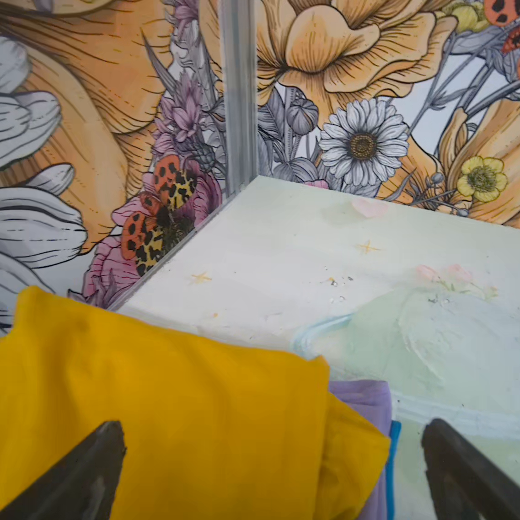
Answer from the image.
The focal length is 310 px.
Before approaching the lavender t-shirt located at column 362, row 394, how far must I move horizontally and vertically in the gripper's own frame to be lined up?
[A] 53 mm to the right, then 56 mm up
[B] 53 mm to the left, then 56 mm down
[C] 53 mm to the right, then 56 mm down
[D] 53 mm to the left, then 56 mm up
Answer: [C] 53 mm to the right, then 56 mm down
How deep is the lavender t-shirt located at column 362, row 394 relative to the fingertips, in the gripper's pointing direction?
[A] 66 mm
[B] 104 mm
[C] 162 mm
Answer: [A] 66 mm
